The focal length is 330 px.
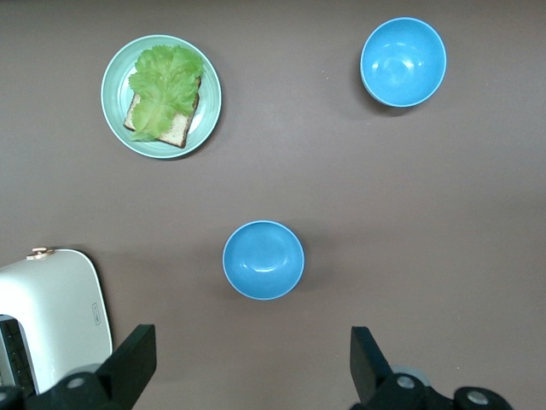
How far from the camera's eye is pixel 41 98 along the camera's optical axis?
564 mm

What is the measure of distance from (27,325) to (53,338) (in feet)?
0.126

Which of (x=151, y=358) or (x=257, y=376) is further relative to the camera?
(x=257, y=376)

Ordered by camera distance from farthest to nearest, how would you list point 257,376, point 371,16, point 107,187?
point 257,376 > point 107,187 > point 371,16

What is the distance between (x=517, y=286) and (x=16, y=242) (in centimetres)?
91.6

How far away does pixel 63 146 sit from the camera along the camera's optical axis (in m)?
0.573

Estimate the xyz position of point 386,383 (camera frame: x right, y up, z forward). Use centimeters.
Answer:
(3.6, -5.6, 10.5)

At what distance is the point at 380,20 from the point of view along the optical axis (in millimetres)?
545

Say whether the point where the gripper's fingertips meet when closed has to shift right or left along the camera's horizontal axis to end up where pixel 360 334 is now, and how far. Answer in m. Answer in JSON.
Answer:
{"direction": "right", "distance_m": 0.046}

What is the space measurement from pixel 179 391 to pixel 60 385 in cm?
61.4

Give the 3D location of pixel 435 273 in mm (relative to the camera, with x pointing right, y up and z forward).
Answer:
(290, -118, 597)

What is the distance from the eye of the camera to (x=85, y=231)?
0.591 m

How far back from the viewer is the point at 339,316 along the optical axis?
608 mm

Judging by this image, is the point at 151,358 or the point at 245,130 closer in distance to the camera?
the point at 151,358

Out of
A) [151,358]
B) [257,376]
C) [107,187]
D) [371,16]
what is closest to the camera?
[151,358]

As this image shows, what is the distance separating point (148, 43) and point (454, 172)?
22.22 inches

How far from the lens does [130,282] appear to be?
603 millimetres

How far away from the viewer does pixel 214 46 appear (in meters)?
0.551

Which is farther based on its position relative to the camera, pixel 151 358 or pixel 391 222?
pixel 391 222

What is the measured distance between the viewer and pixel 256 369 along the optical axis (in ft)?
2.040

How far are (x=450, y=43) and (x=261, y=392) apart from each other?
70.7 centimetres

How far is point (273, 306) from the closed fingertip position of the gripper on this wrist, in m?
0.458

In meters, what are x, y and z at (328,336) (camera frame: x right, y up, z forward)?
(0.097, -0.238, 0.613)

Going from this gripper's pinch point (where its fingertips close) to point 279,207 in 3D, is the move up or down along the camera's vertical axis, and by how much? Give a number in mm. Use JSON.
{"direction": "up", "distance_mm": 65}

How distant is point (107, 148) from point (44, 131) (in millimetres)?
112

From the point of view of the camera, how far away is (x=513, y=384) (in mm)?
622

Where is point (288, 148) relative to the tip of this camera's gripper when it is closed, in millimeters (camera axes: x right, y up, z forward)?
(33, 167, 407)
